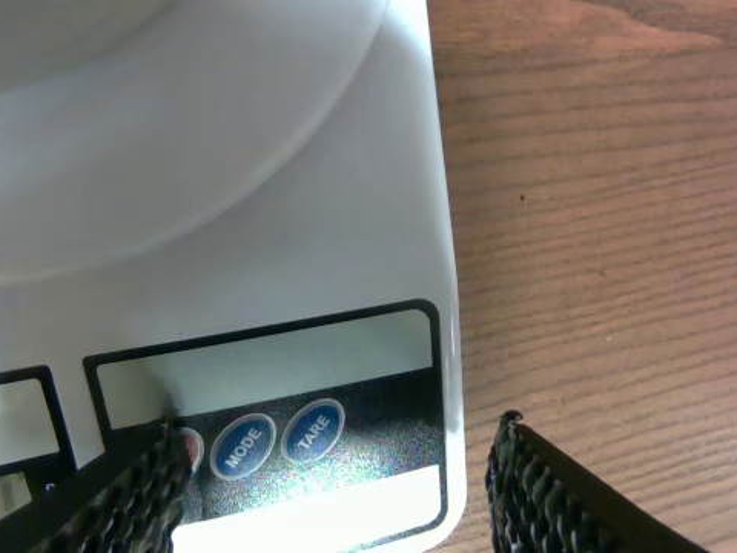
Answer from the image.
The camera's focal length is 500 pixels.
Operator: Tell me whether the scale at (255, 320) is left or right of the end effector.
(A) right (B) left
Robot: B
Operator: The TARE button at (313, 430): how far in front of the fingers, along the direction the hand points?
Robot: 0.6 centimeters
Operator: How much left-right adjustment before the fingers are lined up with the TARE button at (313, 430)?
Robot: 0.4 centimeters left
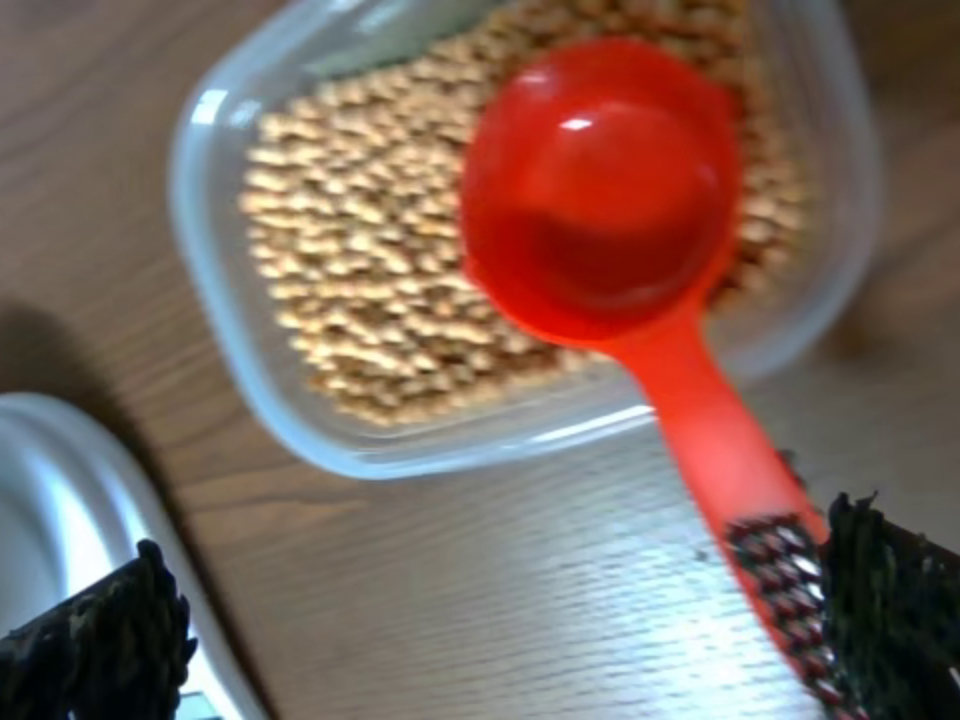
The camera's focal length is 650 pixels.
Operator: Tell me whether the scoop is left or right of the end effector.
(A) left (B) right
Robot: B
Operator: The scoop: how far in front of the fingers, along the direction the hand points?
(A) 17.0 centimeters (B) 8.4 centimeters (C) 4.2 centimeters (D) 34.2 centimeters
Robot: B
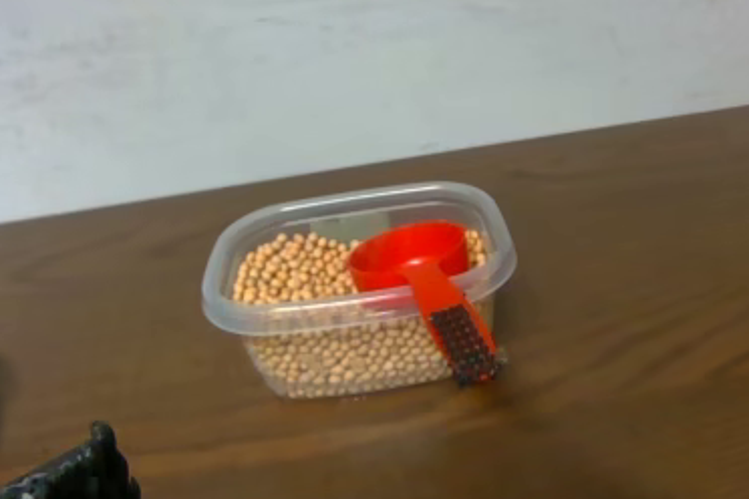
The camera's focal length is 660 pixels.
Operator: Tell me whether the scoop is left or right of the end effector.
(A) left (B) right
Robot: A
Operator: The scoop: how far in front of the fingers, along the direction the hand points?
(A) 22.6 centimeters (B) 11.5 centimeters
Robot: A
